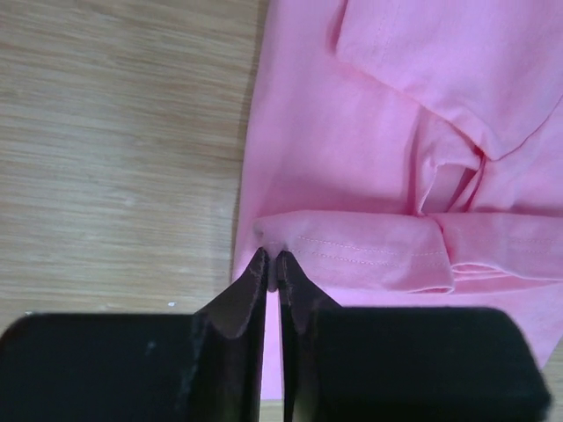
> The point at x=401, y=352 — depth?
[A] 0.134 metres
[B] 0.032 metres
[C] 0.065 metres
[B] 0.032 metres
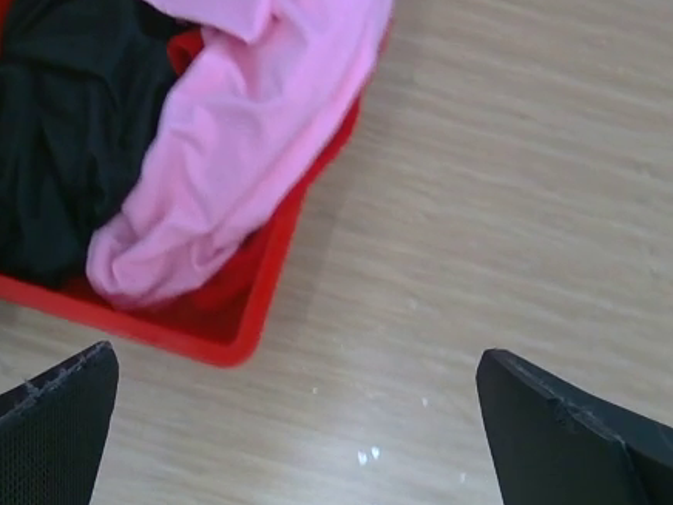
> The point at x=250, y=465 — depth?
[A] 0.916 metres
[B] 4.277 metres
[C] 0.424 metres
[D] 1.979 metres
[C] 0.424 metres
